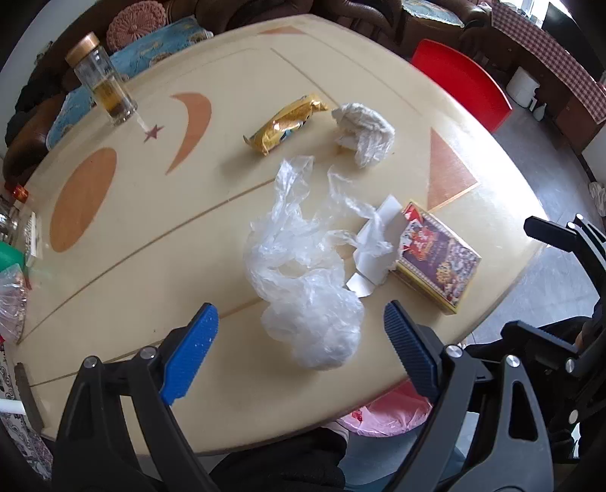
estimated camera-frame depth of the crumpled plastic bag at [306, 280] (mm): 141
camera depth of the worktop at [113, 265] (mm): 200
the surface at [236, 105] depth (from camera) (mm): 269
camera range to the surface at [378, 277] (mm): 182
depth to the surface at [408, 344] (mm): 82
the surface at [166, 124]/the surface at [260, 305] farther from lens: surface at [166, 124]
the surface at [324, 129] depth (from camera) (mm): 242
